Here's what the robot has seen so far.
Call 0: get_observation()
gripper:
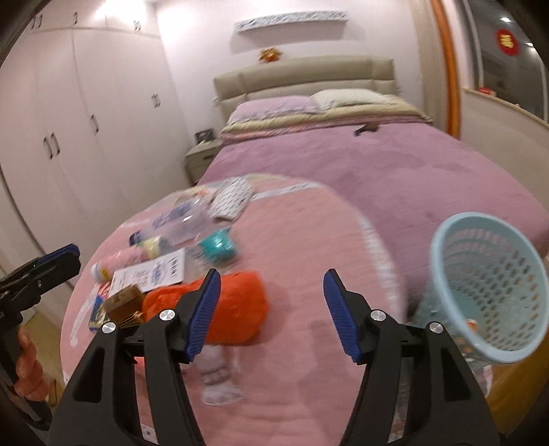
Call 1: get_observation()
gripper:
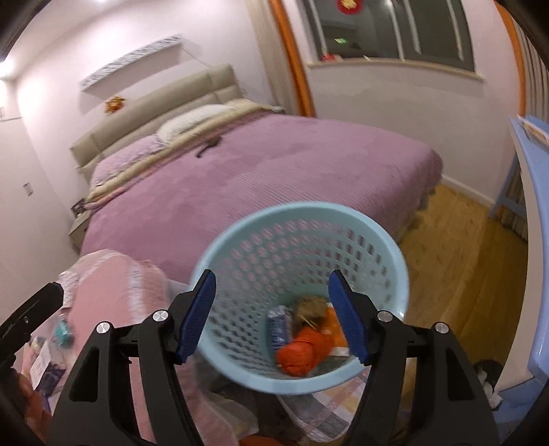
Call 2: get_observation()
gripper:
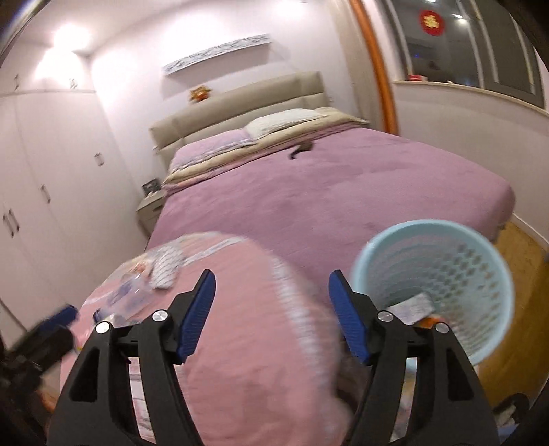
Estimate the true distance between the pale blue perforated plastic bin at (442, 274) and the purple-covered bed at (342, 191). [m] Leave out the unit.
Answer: 0.538
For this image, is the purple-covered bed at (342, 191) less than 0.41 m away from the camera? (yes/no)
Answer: No
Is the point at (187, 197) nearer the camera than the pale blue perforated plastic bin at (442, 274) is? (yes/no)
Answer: No
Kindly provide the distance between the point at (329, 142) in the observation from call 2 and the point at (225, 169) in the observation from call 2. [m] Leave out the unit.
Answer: 0.773
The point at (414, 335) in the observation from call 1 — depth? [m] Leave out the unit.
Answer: 0.065
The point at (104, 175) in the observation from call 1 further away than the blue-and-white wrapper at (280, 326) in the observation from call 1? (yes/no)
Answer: Yes
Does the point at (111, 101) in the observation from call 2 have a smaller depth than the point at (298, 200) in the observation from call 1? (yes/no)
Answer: No
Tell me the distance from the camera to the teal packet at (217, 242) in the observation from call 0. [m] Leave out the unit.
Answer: 0.266
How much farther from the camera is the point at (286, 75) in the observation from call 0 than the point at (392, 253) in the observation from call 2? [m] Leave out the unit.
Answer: 1.340
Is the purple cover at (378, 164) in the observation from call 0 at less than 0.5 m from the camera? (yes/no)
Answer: No
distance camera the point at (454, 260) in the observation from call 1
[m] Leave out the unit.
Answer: 0.809
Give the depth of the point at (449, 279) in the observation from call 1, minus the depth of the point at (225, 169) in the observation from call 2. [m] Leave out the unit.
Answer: -0.730
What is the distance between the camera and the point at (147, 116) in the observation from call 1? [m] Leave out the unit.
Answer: 1.577
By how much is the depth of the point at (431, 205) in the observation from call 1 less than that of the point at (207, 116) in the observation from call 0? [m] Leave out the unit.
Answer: 0.951
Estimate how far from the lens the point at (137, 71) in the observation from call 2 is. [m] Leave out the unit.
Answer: 1.471
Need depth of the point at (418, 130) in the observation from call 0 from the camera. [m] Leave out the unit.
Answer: 1.157
